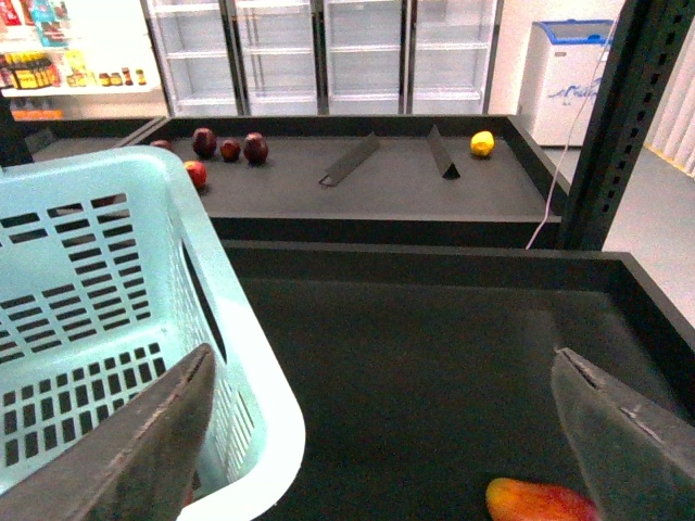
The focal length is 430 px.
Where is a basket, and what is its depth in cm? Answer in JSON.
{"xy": [109, 303], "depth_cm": 40.5}
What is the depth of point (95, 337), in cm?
41.4
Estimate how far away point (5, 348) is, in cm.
38.4
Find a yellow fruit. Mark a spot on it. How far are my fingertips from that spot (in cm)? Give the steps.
Where the fingertips would meet: at (381, 362), depth: about 10.0 cm
Yellow fruit: at (481, 142), depth: about 131.7 cm
Forward = object depth - fingertip depth = 131.7 - 10.0 = 121.7 cm
Right of the fingertips: about 40.1 cm
Down from the fingertips: about -39.9 cm
Total distance = sqrt(forward^2 + right^2 + down^2) = sqrt(121.7^2 + 40.1^2 + (-39.9)^2) = 134.2 cm
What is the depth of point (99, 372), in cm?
40.5
